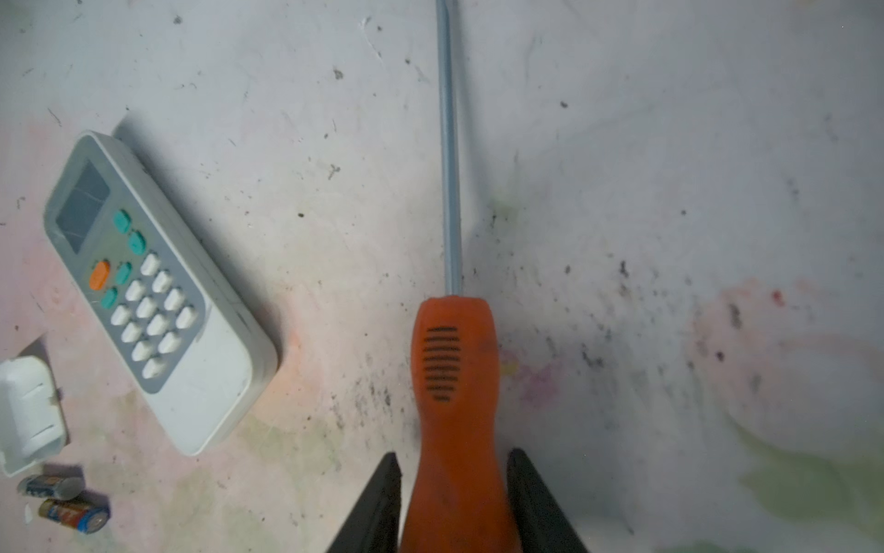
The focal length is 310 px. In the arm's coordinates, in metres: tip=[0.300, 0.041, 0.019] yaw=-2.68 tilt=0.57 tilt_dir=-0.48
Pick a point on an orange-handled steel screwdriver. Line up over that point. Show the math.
Orange-handled steel screwdriver: pixel (455, 383)
Going straight down, the gripper lands at: (446, 468)
Gap right in the picture ≈ 0.007 m
Gap up in the picture ≈ 0.028 m
Picture right, in the arm's axes = (cos(yaw), sin(yaw)) = (cos(-2.68), sin(-2.68)) = (-0.895, -0.445)
Picture up, in the arm's axes = (-sin(yaw), cos(yaw)) = (0.445, -0.895)
Move = gap right * picture right + gap up * picture up = 0.007 * (-0.895, -0.445) + 0.028 * (0.445, -0.895) = (0.006, -0.028) m
New position = tip + move = (0.300, 0.041) + (0.006, -0.028) = (0.306, 0.013) m
Distance to move = sqrt(0.006^2 + (-0.028)^2) = 0.029 m
Lined up to begin with (within 0.02 m)? 0.029 >= 0.02, so no
